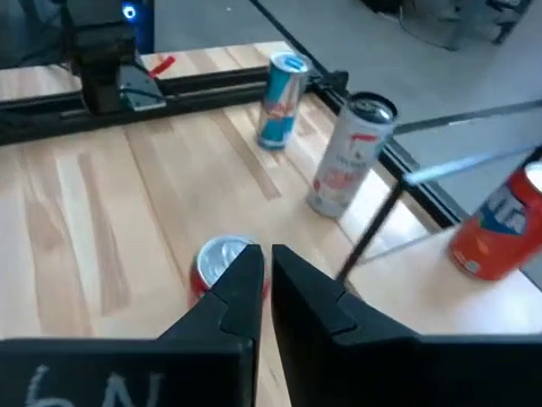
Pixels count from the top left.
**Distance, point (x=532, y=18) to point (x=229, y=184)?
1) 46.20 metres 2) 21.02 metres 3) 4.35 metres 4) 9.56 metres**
3

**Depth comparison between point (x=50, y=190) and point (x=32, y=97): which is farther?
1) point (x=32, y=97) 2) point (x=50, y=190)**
1

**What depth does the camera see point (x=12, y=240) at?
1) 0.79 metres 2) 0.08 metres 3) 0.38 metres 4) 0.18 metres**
3

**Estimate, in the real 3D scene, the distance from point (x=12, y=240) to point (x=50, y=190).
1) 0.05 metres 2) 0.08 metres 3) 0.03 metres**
2

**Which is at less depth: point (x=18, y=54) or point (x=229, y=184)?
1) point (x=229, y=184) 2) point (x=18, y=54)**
1

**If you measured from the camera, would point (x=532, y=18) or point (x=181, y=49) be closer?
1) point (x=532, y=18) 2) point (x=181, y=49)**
2

